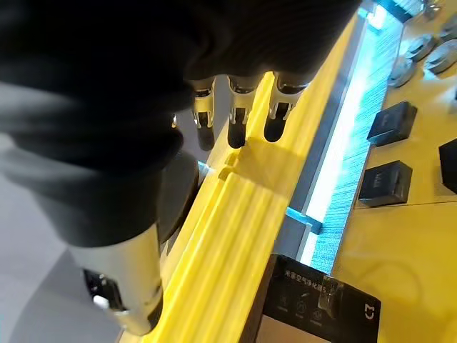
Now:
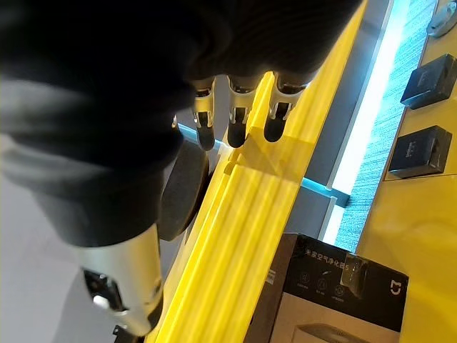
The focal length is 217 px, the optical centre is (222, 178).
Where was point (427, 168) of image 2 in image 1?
[392, 198]
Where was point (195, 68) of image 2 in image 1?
on the gripper
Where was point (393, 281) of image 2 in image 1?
[366, 305]
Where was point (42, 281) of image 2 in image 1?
out of view
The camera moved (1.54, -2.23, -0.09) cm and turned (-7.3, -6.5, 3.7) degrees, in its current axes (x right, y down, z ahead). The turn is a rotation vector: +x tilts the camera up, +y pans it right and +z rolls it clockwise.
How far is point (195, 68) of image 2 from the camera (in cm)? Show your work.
Same point in image 1: it moves with the camera, so can't triangulate
Depth by eye ≈ 6.4 cm
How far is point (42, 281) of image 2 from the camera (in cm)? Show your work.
Same point in image 1: out of view, so can't triangulate
Depth by eye ≈ 78.5 cm
